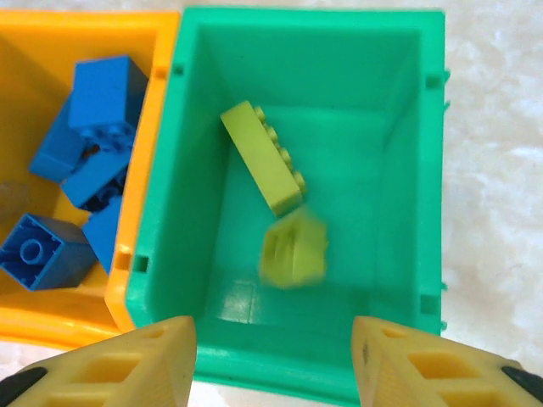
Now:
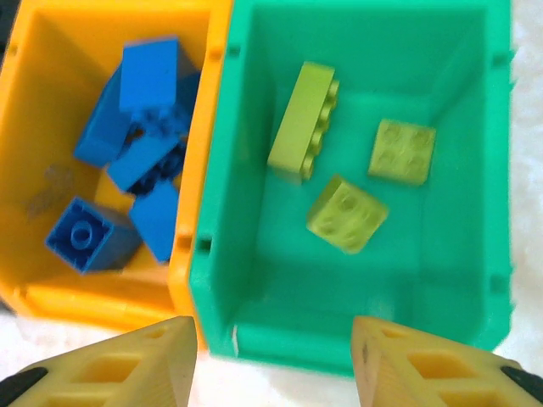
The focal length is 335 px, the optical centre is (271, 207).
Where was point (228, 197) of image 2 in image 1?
[169, 215]
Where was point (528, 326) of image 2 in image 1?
[479, 342]
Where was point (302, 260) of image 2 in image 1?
[258, 276]
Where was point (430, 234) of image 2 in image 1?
[382, 250]
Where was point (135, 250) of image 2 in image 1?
[91, 265]
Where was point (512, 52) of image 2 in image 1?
[447, 73]
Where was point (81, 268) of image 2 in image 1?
[30, 285]
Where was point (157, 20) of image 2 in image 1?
[108, 38]
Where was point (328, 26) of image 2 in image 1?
[274, 46]
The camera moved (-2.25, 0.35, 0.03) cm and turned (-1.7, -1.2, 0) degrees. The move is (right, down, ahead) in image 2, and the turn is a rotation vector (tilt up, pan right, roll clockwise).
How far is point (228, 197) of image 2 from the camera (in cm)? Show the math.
Same point in image 1: (169, 215)
Lens distortion: small
Without the rotation = (169, 215) rotated by (1.7, 1.2, 0) degrees = (177, 205)
Disparity in x = 177 − 228 = -51 px
Pixels from centre = 177 − 271 = -94 px
Depth = (focal length × move right − pixels from centre × move ahead) ÷ disparity = (335 × (-2.25) − (-94) × 0.03) ÷ (-51) = (-753.75 − (-2.82)) ÷ (-51) = -750.93 ÷ (-51) = 14.7 cm
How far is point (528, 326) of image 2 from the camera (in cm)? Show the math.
Same point in image 1: (479, 342)
Lens distortion: small
Without the rotation = (479, 342) rotated by (1.7, 1.2, 0) degrees = (486, 332)
Disparity in x = 486 − 528 = -42 px
Pixels from centre = 486 − 271 = 215 px
Depth = (focal length × move right − pixels from centre × move ahead) ÷ disparity = (335 × (-2.25) − 215 × 0.03) ÷ (-42) = (-753.75 − 6.45) ÷ (-42) = -760.2 ÷ (-42) = 18.1 cm
